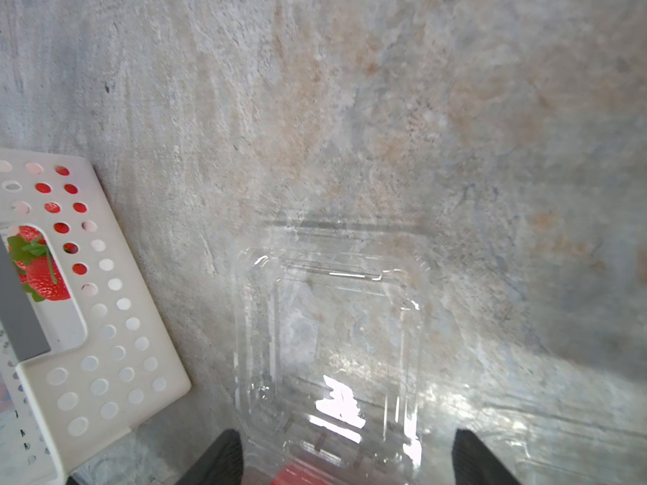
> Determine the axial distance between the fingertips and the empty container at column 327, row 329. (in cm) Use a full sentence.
For the fingertips to be even with the empty container, the arm must advance 6.9 cm.
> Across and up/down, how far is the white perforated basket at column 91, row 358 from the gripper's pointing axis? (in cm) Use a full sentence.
Aligning the claw with the white perforated basket at column 91, row 358 in the tool frame takes 16.4 cm left and 4.2 cm down.
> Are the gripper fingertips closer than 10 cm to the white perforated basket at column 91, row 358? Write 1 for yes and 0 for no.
0
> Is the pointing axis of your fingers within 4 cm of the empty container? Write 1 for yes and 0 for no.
1
